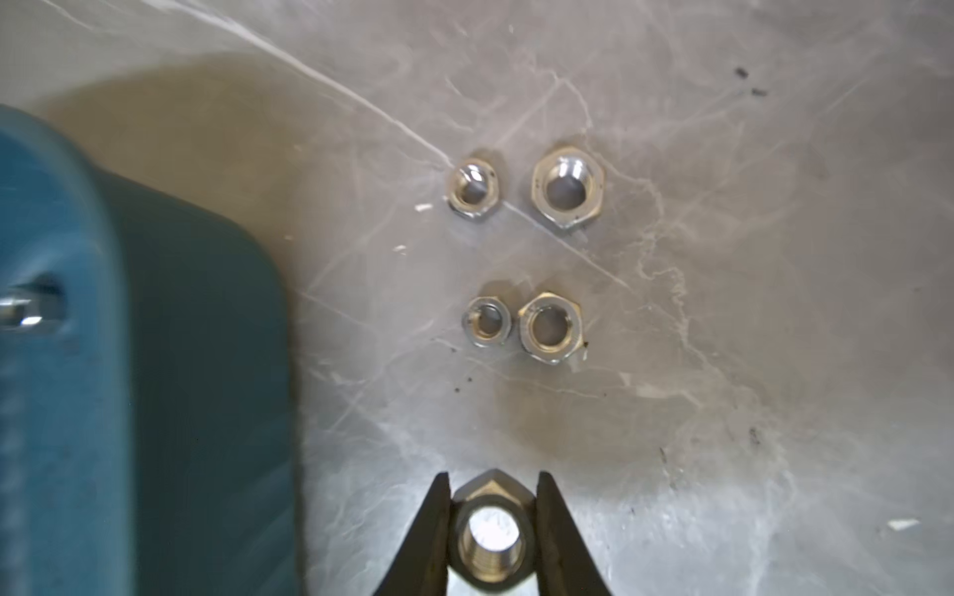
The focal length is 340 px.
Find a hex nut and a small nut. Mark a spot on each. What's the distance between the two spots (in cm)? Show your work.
Hex nut: pixel (485, 338), depth ~ 12.0 cm
Small nut: pixel (472, 183), depth ~ 12.4 cm
Offset across the image ~ 5.3 cm
Depth offset = 12.4 - 12.0 = 0.4 cm
Straight-line distance = sqrt(offset across the image**2 + depth offset**2) = sqrt(5.3**2 + 0.4**2) = 5.3 cm
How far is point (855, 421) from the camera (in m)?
0.110
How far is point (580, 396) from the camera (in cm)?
12.1
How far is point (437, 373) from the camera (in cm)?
12.8
